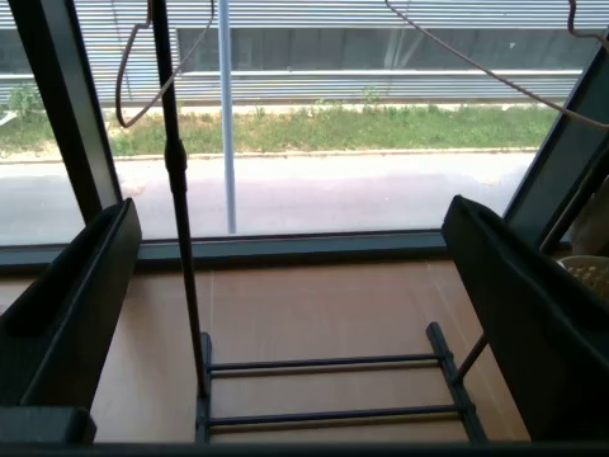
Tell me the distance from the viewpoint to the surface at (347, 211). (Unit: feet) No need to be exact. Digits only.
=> 5
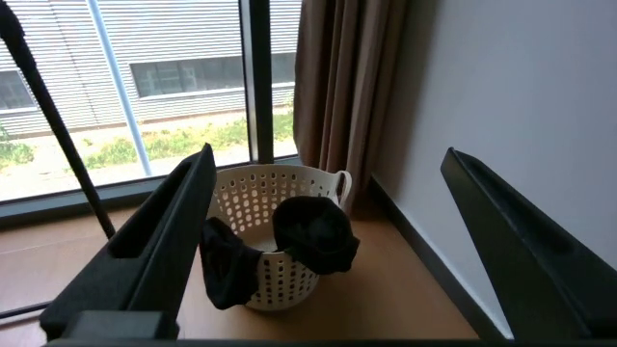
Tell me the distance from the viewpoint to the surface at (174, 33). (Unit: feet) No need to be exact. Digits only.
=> 4
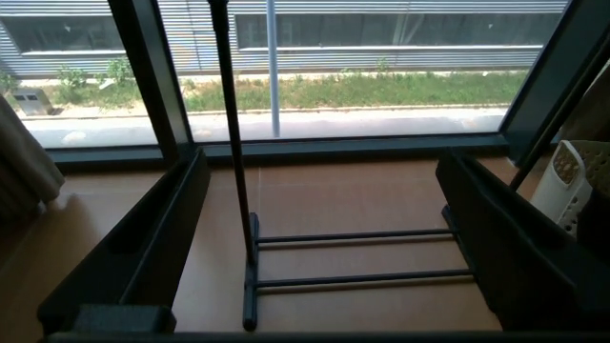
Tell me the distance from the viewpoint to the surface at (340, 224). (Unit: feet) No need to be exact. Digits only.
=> 4
